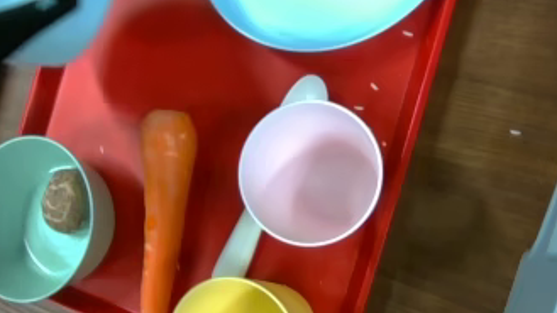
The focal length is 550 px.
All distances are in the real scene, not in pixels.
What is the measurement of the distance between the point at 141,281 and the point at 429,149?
22.4 centimetres

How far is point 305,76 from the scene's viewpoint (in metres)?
0.370

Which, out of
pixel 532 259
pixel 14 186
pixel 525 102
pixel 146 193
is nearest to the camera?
pixel 532 259

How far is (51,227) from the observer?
422 mm

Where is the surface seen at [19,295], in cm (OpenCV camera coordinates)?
(-18.8, 10.1, 38.6)

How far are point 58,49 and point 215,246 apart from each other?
164 mm

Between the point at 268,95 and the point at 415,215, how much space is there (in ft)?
0.425

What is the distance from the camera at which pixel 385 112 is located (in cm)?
36.2

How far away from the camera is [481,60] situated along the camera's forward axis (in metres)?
0.352

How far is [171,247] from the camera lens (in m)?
0.370

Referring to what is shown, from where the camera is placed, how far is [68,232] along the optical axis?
40.2cm

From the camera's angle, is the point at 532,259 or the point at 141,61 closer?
the point at 532,259

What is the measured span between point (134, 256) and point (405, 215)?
0.651 ft

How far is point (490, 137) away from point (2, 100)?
1.275 feet

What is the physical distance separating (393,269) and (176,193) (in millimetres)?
150

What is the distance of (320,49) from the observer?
364mm

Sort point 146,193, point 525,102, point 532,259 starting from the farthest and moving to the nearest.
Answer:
point 146,193 → point 525,102 → point 532,259

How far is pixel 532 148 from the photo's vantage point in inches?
13.21

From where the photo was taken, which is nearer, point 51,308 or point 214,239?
point 214,239

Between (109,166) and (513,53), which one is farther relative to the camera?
(109,166)

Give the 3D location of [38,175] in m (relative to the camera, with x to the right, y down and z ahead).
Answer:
(-0.187, 0.015, 0.420)

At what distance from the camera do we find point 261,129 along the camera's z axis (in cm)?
29.9

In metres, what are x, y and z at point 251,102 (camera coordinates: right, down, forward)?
(-0.020, -0.038, 0.392)
